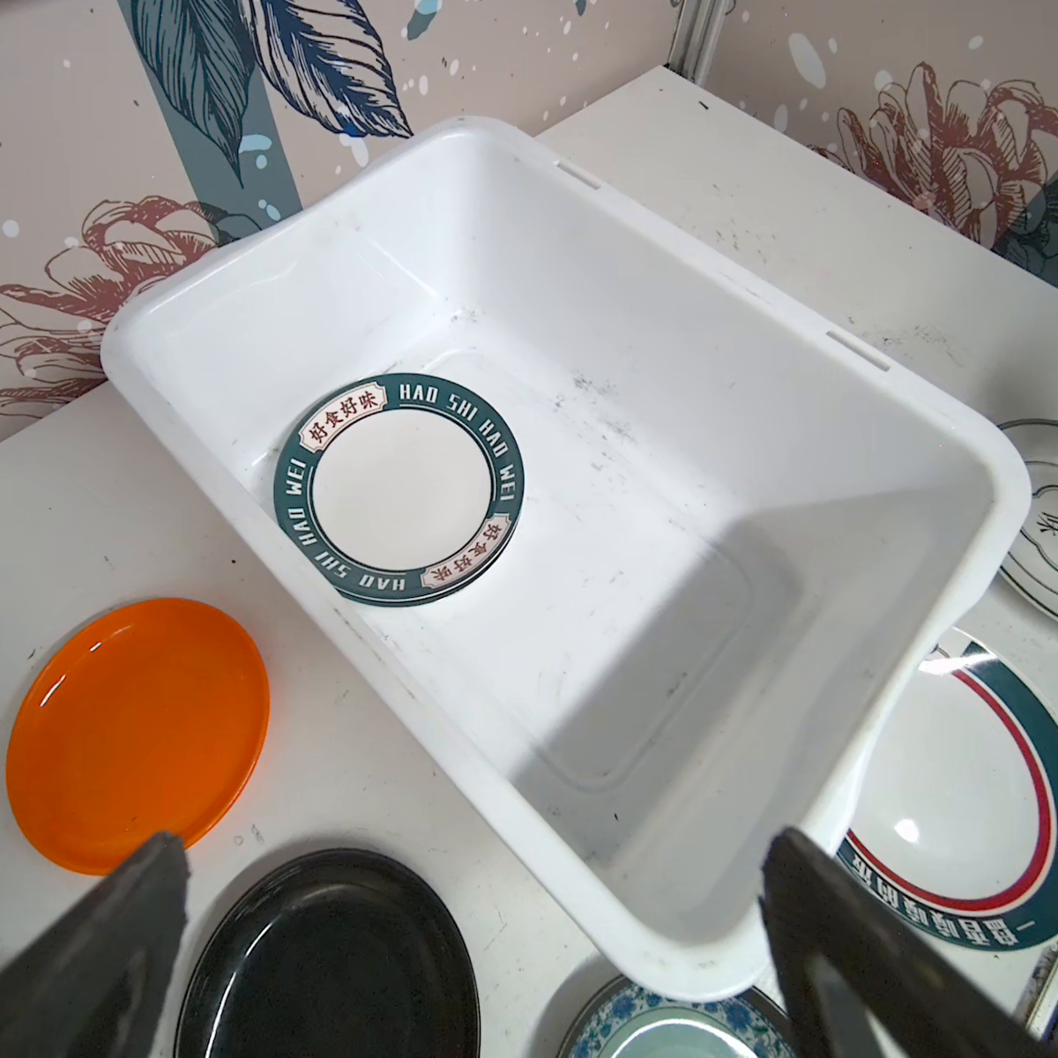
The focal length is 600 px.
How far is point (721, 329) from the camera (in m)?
0.378
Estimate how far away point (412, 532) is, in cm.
43.3
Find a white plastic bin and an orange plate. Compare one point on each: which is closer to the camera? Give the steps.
White plastic bin: at (773, 512), depth ≈ 42.8 cm
Orange plate: at (138, 729), depth ≈ 37.0 cm
Compare the depths: 37.0 < 42.8
Answer: orange plate
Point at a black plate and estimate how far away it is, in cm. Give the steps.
Position in the image: (332, 967)
Edges: (202, 953), (467, 953)
Size in pixels = 467 − 202 = 265 px
Actual size ≈ 13.9 cm
Depth = focal length × actual size ÷ size in pixels = 600 × 13.9 ÷ 265 = 31.5 cm
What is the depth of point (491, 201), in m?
0.453
